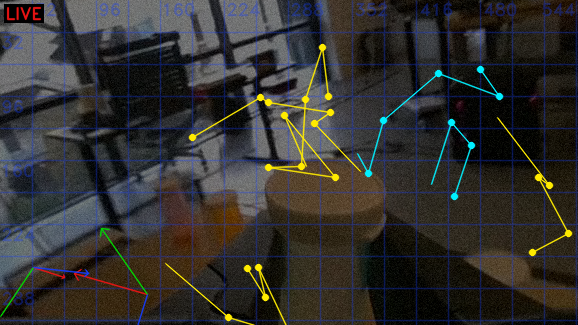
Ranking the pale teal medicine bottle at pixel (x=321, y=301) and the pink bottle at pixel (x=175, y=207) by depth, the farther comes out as the pink bottle.
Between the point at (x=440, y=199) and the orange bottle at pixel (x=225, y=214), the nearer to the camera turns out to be the orange bottle at pixel (x=225, y=214).
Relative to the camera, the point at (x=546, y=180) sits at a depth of 2.31m.
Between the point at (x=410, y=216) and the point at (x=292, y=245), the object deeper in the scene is the point at (x=410, y=216).
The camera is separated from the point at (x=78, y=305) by 0.35m.
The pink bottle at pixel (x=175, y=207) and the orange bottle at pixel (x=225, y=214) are 0.09m apart.
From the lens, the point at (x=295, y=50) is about 5.09m away.
